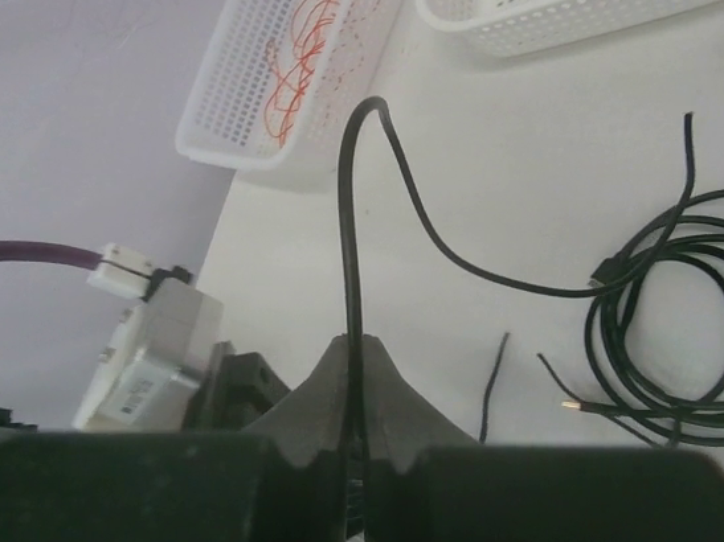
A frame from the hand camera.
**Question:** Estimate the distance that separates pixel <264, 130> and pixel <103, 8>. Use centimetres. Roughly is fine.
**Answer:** 25 cm

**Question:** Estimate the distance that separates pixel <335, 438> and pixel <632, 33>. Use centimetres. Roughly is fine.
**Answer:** 49 cm

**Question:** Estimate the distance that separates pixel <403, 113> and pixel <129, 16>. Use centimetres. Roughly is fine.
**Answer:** 41 cm

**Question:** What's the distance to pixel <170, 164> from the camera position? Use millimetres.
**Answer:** 772 mm

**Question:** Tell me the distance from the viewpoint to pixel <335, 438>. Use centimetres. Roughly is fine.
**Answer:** 8 cm

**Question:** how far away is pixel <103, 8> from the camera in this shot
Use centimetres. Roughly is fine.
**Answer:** 68 cm

